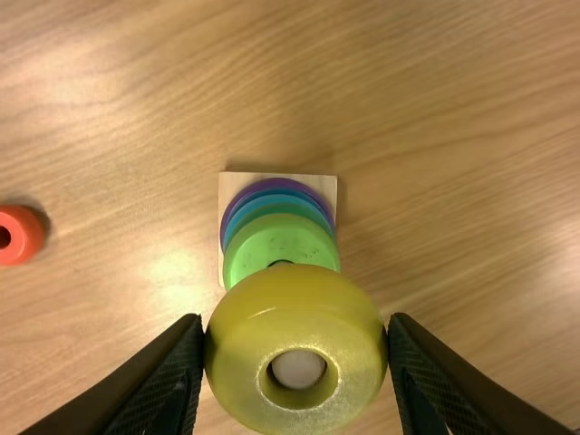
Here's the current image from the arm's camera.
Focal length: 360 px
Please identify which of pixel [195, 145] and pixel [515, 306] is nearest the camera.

Pixel [195, 145]

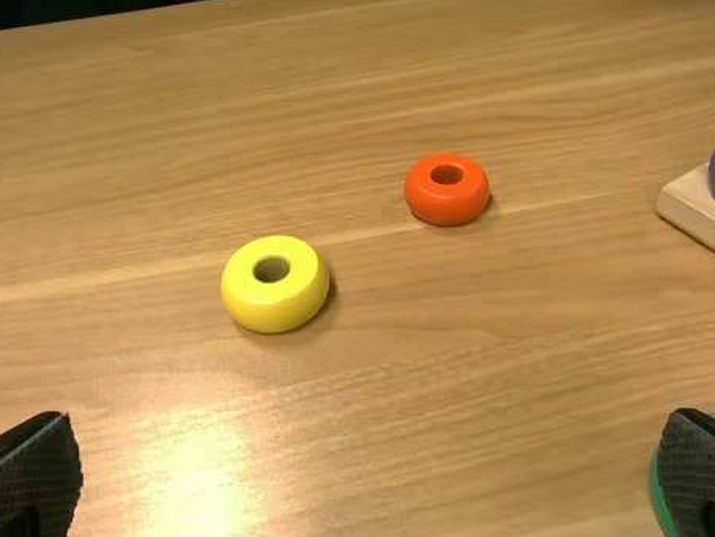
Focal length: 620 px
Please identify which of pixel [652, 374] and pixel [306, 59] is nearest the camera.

Pixel [652, 374]

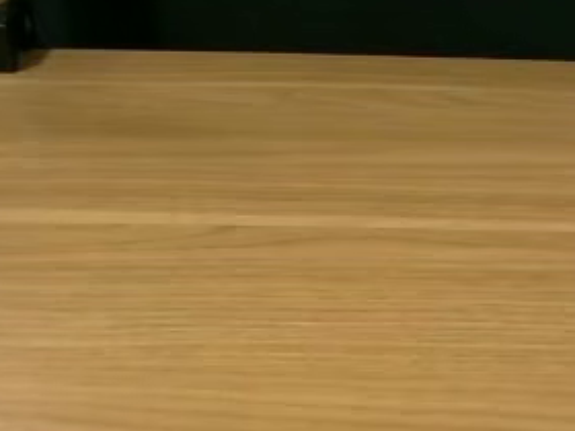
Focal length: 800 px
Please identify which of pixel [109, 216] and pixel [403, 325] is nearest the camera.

Pixel [403, 325]

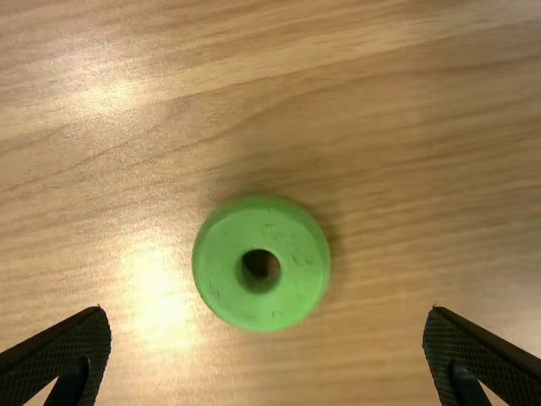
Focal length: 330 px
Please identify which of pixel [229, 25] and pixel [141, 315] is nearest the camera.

Pixel [229, 25]

